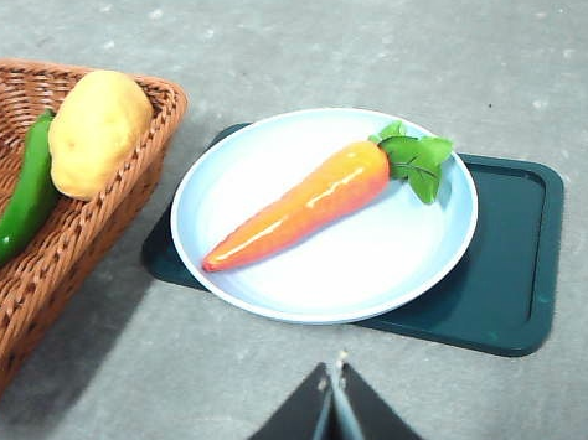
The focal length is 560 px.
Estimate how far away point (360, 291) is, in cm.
34.2
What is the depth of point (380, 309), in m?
0.308
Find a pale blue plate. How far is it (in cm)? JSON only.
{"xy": [370, 262], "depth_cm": 35.7}
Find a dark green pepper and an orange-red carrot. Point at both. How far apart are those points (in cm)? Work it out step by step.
Dark green pepper: pixel (34, 197), depth ≈ 36.9 cm
Orange-red carrot: pixel (354, 175), depth ≈ 36.0 cm
Difference in the image plane ≈ 21.0 cm
Depth difference = 36.9 − 36.0 = 0.9 cm
Total distance = √(difference in the image plane² + depth difference²) = √(21.0² + 0.9²) = 21.0 cm
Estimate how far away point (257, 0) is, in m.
0.605
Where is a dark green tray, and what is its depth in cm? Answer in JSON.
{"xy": [491, 305], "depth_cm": 33.4}
